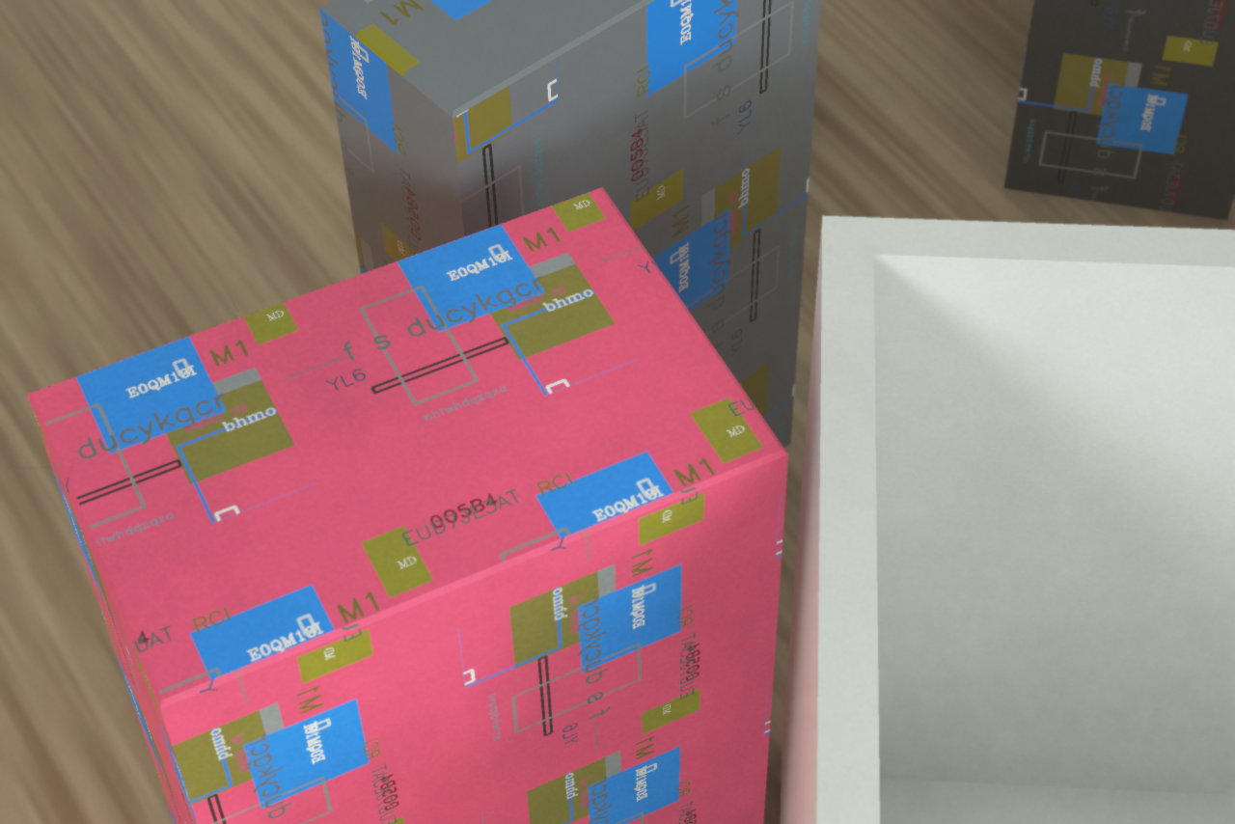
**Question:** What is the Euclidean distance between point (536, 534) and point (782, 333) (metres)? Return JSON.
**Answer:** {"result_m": 0.191}

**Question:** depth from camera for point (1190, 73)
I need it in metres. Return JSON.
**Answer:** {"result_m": 0.569}

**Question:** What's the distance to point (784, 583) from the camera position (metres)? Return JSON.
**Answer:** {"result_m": 0.532}

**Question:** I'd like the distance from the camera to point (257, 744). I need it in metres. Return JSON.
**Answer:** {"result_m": 0.340}

